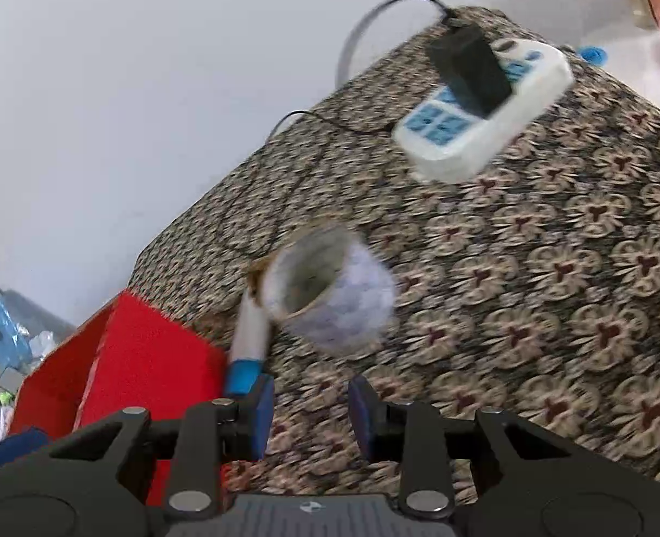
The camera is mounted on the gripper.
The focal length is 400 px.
Query: Measure the roll located at (x=328, y=293) to the spot at pixel (x=425, y=212), straight line.
Result: 120 millimetres.
Query: I'd like the distance from the camera to the roll located at (x=328, y=293).
Result: 246 millimetres.
Query: Of the spot at pixel (x=126, y=302) and the spot at pixel (x=20, y=174), which sits deeper in the scene?
Result: The spot at pixel (x=20, y=174).
Query: depth of the spot at pixel (x=111, y=209)
Result: 695 millimetres.
Query: How much distance separates the camera from the spot at pixel (x=425, y=212)?
Result: 315 millimetres.
Query: Is the spot at pixel (x=50, y=182) in front of the spot at pixel (x=352, y=438), as seen from the camera? Answer yes or no.
Result: No.
